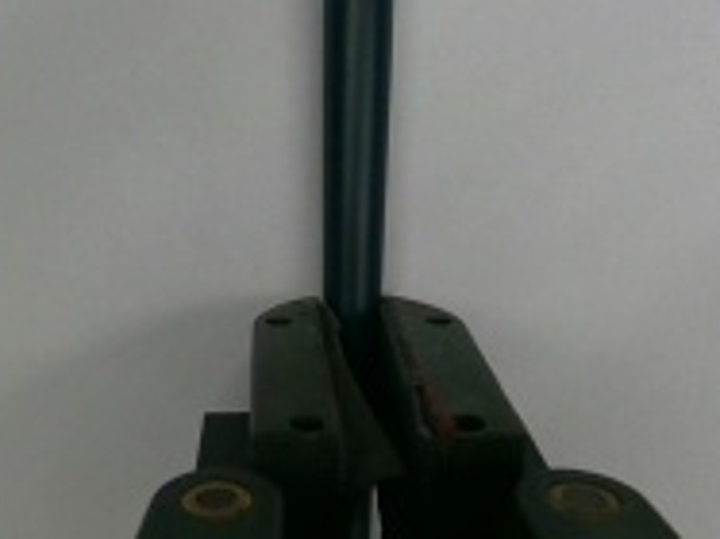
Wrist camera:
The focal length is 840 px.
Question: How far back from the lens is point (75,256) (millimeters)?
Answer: 102 mm

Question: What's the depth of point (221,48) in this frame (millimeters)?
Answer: 102 mm

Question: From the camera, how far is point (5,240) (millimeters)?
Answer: 101 mm

